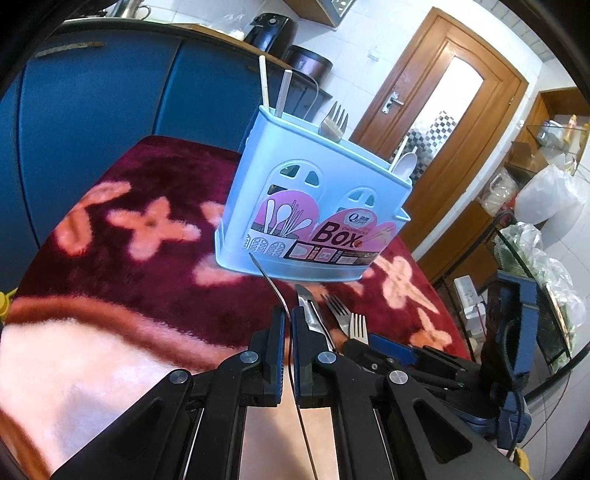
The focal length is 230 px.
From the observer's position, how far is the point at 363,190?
175 mm

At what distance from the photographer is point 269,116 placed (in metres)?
0.129

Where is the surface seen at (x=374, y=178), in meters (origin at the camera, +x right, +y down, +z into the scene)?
(0.067, -0.059, 0.168)

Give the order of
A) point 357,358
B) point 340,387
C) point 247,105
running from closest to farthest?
1. point 340,387
2. point 357,358
3. point 247,105

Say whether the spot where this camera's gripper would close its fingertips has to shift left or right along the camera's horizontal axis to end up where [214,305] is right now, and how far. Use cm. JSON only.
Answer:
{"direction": "left", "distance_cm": 5.8}

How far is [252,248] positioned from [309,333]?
0.115 metres

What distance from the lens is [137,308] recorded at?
131 mm

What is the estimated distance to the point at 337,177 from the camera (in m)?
0.161

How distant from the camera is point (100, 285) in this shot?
0.125m

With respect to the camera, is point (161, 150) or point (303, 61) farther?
point (303, 61)

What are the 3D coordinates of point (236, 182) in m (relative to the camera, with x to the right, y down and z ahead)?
(-0.046, -0.061, 0.188)

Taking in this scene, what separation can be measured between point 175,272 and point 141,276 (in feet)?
0.099

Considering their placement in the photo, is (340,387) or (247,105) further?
(247,105)

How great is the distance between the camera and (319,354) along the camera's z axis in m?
0.081

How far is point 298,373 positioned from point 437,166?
164.2 centimetres

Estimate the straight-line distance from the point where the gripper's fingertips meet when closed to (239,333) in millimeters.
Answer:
53

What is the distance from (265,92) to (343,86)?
150.4cm

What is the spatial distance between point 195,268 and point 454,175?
1654mm

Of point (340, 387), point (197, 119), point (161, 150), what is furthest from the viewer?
point (197, 119)

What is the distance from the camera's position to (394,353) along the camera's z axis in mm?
187

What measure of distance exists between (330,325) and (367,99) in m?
1.549

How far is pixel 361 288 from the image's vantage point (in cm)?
26.6

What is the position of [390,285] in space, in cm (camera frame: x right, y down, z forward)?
(14.6, 4.8, 30.8)

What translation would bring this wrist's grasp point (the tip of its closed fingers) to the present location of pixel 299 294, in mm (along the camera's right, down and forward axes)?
(9, 5, 84)

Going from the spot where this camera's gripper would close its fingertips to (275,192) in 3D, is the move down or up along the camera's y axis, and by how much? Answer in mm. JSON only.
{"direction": "up", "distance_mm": 78}

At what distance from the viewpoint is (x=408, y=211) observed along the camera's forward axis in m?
1.467
